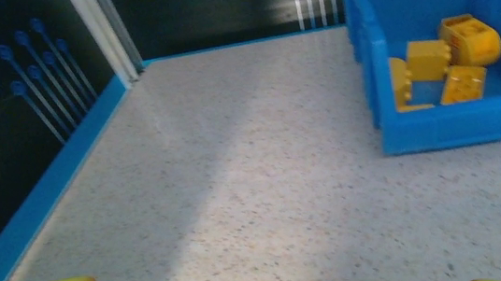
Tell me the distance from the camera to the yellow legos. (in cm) Depth: 38.3 centimeters.
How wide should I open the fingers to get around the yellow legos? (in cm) Approximately 4.3 centimeters.
